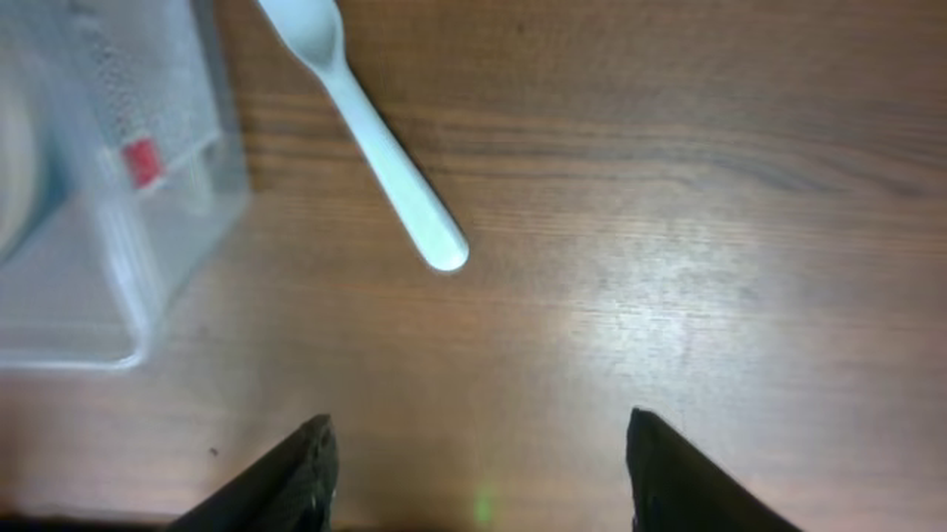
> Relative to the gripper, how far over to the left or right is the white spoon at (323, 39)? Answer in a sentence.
My estimate is 5.6 cm left.
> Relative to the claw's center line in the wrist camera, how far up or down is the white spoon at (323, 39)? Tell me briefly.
Around 7.4 cm up, I think.
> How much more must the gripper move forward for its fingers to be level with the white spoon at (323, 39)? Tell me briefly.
12.8 cm in the pointing direction.
